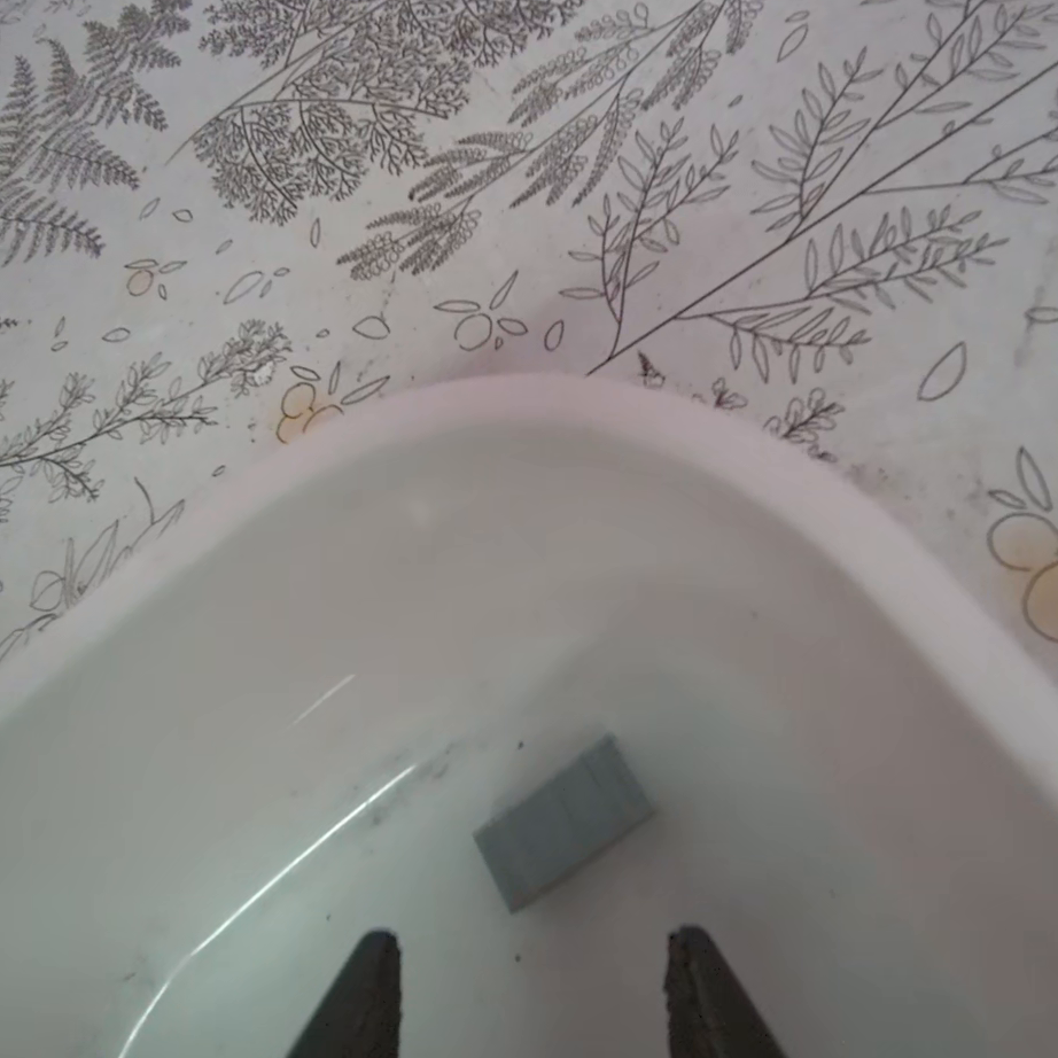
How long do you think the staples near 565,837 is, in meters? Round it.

It's 0.03 m long.

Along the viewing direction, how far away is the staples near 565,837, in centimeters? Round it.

I'd say 12 cm.

